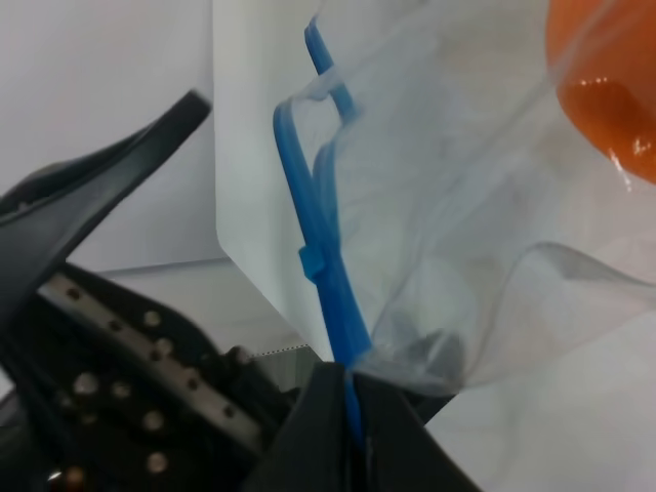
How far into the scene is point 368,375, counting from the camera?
Roughly 10.8cm.
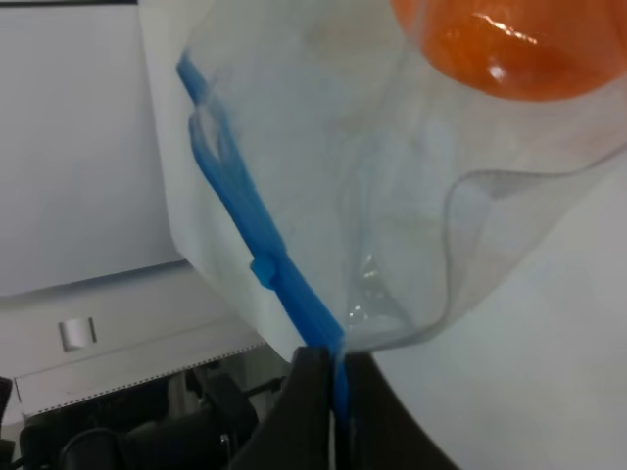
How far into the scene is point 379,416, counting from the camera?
Roughly 8.8cm.
